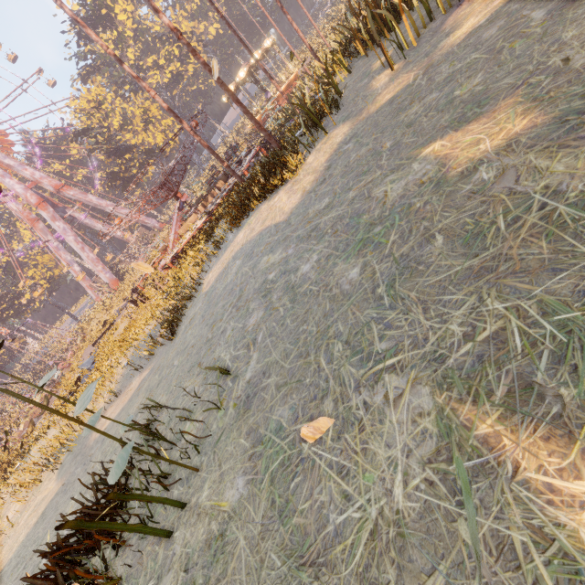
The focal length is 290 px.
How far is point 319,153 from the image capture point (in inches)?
253

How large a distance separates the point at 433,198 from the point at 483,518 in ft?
7.33

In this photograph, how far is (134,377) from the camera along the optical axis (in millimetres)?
8281

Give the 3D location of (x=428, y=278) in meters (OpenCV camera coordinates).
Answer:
(0.94, -0.10, 2.02)

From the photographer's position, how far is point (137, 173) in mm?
43625

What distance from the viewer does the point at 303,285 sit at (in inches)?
129

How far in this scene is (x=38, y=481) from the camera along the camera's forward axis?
7.20 m

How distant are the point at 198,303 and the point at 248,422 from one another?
190 inches

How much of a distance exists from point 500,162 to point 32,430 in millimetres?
30253

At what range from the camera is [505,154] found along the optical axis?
7.29 ft

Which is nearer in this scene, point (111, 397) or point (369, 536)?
point (369, 536)

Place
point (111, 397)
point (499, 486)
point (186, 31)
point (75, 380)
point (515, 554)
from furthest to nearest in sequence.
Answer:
point (186, 31) > point (75, 380) > point (111, 397) > point (499, 486) > point (515, 554)

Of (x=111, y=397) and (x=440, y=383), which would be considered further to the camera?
(x=111, y=397)

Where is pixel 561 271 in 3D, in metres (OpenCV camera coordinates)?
(1.32, -0.10, 1.44)

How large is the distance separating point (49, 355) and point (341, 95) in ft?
213

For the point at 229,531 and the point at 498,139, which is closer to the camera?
the point at 229,531

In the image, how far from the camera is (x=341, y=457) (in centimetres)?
168

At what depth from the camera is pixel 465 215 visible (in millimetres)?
2127

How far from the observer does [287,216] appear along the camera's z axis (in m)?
5.48

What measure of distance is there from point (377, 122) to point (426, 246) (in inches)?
149

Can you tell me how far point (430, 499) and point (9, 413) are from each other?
4254 centimetres

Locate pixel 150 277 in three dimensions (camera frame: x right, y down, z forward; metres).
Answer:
(-10.45, -1.11, 21.50)

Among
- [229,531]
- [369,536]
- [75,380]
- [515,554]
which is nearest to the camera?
[515,554]
